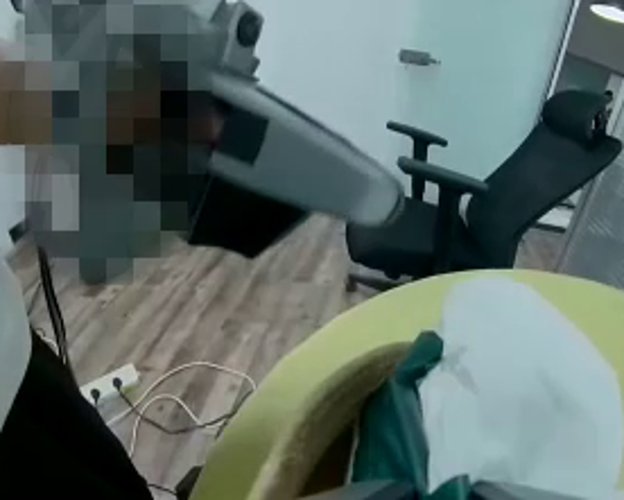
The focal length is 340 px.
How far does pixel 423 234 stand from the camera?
1.067 meters

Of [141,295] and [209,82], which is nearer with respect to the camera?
[209,82]

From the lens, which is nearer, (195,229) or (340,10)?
(195,229)

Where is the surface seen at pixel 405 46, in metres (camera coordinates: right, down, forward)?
(0.436, -1.137, 1.753)

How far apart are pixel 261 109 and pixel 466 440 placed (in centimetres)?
13.7

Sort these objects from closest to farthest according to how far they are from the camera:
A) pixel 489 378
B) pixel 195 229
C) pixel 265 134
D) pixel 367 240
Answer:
1. pixel 489 378
2. pixel 265 134
3. pixel 195 229
4. pixel 367 240

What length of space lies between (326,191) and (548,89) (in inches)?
83.94

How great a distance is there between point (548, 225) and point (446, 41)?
4.774 ft

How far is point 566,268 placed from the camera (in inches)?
44.31

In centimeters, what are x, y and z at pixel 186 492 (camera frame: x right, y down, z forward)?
(-39.6, 63.5, 83.9)

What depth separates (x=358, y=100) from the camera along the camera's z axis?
1964mm

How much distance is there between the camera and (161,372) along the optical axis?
125.0 centimetres

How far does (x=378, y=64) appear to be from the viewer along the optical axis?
1841 millimetres

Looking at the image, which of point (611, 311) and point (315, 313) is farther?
point (315, 313)

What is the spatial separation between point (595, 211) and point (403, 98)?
1261 millimetres

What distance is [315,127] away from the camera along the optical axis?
137 millimetres

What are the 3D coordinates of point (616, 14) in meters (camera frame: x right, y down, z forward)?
(1.711, -1.652, 1.425)

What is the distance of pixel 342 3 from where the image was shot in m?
1.759

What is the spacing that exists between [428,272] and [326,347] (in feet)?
2.373

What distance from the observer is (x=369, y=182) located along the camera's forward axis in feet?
0.454

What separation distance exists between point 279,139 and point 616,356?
42.2 centimetres

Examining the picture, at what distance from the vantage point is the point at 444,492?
7.9 centimetres

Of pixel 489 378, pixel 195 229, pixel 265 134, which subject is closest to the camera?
pixel 489 378
